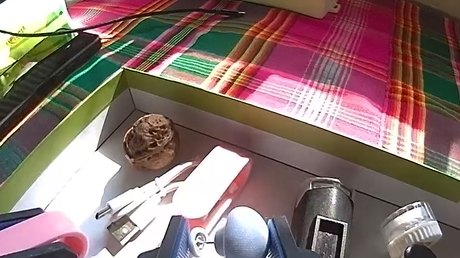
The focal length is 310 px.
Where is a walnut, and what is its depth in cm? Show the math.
Position in the image: (151, 142)
Edges: (151, 114), (151, 170)
Apparent size = 170 - 114 = 56 px
Actual size ≈ 3.0 cm
Distance from the camera = focal length * actual size / apparent size = 310 * 3.0 / 56 = 16.6 cm
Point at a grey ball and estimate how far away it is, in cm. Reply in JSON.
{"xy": [241, 239], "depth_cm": 10.5}
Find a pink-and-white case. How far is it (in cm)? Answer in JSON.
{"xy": [214, 181], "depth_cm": 13.9}
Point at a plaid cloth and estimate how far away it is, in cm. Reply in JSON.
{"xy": [354, 49], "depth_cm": 25.1}
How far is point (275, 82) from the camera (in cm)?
22.0
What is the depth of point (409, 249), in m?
0.105
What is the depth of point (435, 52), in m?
0.254
